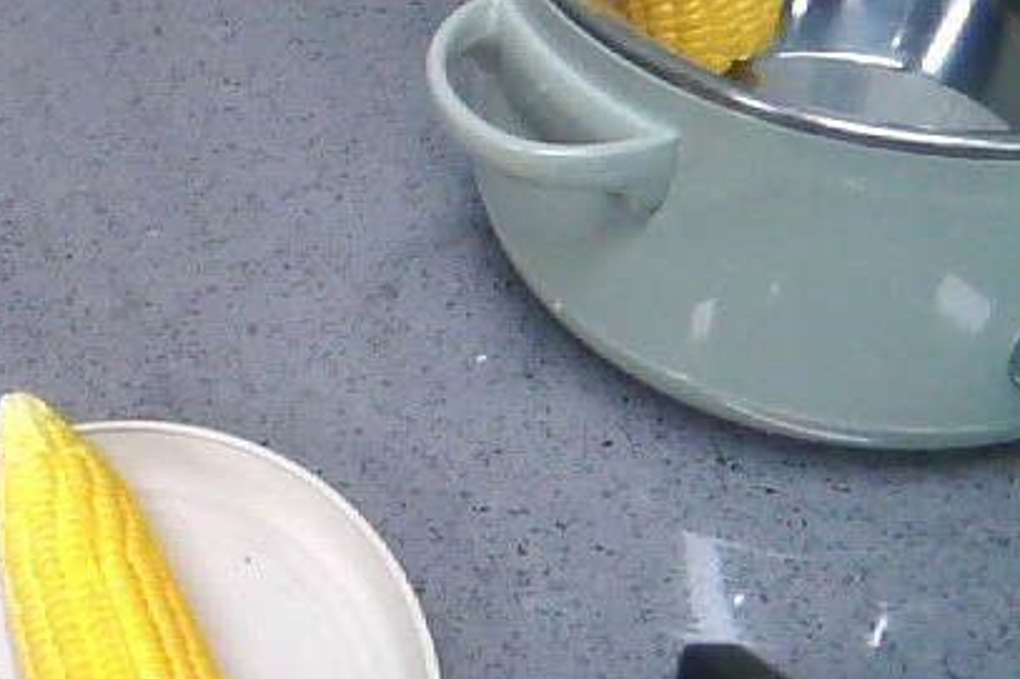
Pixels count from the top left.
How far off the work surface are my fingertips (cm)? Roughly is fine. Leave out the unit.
22

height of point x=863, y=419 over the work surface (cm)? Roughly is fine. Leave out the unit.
4

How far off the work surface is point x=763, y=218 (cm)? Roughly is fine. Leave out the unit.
11

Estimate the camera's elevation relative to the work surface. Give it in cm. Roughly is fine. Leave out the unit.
34

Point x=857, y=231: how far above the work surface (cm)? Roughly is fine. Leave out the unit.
11

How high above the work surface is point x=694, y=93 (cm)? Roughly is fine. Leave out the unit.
13

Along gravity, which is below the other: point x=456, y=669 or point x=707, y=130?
point x=456, y=669

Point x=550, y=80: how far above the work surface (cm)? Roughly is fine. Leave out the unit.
12

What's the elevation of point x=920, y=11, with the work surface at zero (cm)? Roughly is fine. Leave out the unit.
4

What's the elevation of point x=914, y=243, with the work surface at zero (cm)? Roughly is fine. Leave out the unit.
11

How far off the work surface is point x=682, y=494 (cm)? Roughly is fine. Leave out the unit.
0

